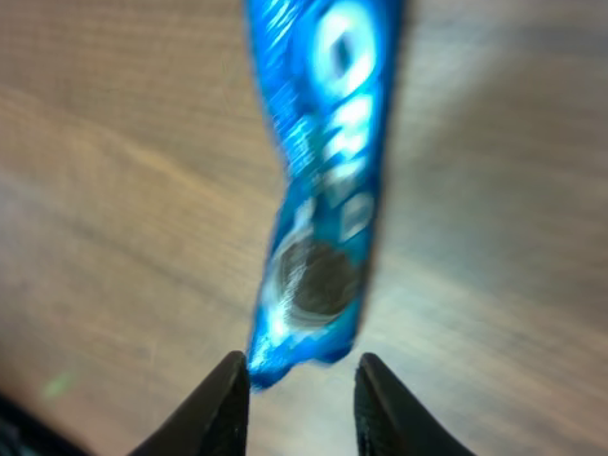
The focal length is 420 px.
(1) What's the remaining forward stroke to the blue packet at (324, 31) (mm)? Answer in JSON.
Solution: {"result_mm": 80}
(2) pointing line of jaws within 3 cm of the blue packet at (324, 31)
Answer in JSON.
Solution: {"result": false}
